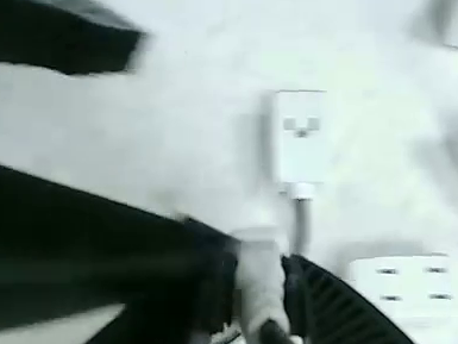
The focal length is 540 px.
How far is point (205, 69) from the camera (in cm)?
30.9
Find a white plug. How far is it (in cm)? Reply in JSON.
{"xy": [299, 124], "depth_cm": 28.4}
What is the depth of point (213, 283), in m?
0.114
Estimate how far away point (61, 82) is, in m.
0.294
